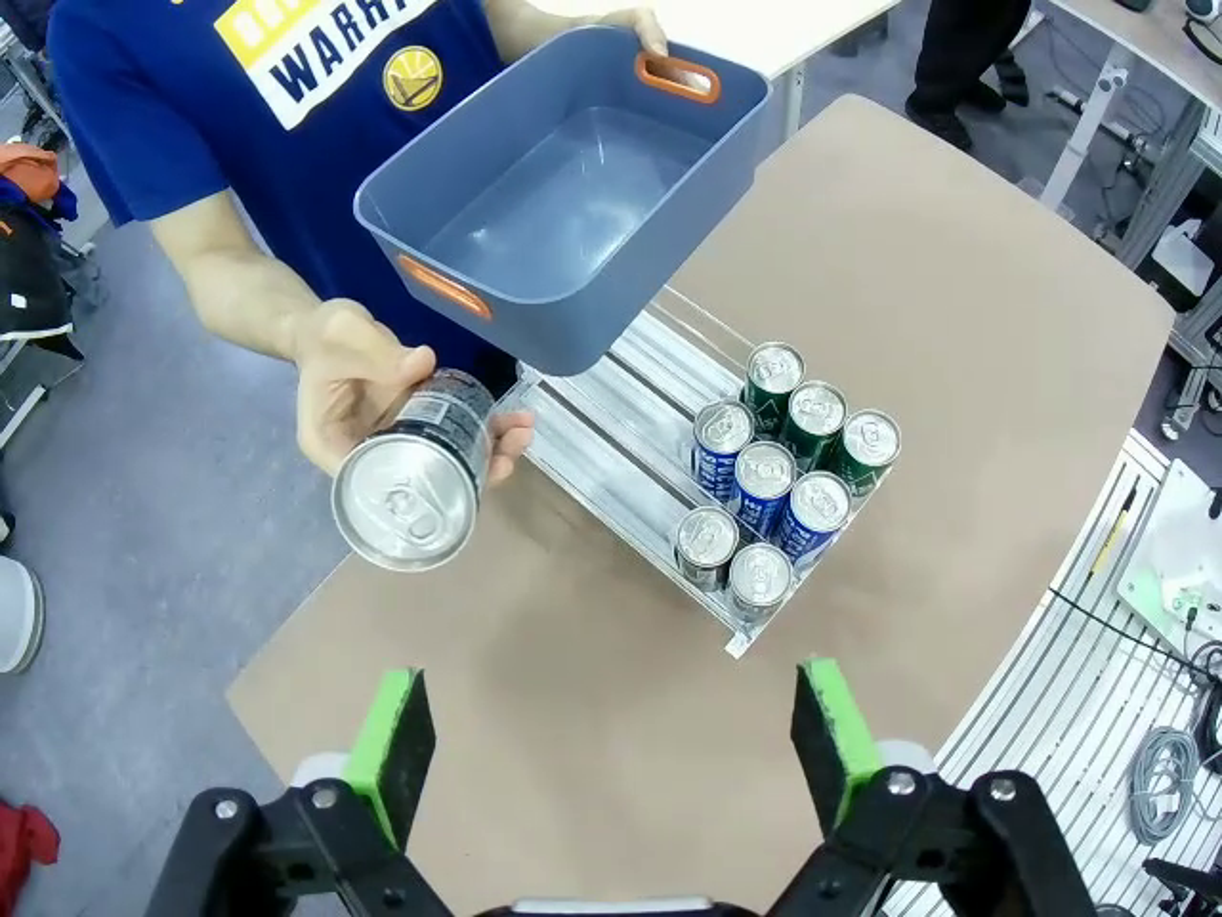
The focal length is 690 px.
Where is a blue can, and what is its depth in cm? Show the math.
Location: (766, 469)
Opposite edges: (736, 478), (785, 497)
Apparent size = √((785 − 736)² + (497 − 478)²) = 53 px
Actual size ≈ 4.4 cm
Depth = focal length × actual size ÷ apparent size = 690 × 4.4 ÷ 53 = 57.3 cm
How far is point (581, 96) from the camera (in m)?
0.565
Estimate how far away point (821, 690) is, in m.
0.125
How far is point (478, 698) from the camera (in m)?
0.654
